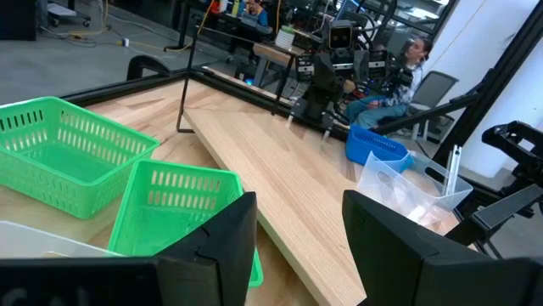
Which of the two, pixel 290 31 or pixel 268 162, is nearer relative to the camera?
pixel 268 162

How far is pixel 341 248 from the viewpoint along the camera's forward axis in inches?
11.76

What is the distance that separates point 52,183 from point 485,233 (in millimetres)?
383

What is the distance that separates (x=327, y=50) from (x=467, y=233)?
0.456m

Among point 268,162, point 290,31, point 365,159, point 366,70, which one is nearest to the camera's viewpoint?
point 268,162

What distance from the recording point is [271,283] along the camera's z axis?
28.3 cm

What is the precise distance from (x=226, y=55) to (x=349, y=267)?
556.3cm

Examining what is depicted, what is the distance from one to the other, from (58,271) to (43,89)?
110.53 inches

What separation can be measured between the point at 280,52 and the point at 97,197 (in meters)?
1.983

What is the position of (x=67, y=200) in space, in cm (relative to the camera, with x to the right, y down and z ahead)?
(-19.3, 4.1, 25.4)

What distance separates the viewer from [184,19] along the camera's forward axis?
4.862 meters

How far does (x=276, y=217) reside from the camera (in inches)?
12.10

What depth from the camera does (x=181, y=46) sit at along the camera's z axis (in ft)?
16.256

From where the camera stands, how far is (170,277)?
0.124 feet

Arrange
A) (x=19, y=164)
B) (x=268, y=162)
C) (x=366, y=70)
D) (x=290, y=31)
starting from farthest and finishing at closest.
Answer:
(x=290, y=31) → (x=366, y=70) → (x=268, y=162) → (x=19, y=164)

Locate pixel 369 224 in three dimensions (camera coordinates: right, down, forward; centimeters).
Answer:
(2.8, 2.1, 8.2)

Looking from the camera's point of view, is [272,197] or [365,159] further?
[365,159]

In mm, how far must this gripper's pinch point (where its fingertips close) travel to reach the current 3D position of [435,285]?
60

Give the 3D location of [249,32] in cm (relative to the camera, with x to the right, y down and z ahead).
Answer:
(-40.6, -198.2, 441.8)

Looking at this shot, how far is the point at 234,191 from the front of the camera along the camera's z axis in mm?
324

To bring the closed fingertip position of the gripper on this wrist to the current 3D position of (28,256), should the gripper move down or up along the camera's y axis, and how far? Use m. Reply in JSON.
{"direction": "down", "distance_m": 0.041}

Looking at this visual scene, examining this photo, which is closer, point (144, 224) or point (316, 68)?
point (144, 224)

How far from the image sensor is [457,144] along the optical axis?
0.730 metres

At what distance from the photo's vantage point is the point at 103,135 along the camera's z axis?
0.338 meters

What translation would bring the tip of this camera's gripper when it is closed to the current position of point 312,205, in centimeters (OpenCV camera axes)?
(3.9, 4.4, 24.4)

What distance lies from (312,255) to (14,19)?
12.595 ft

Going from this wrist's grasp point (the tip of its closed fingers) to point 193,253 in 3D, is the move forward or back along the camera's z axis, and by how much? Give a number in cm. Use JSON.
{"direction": "back", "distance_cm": 5.0}
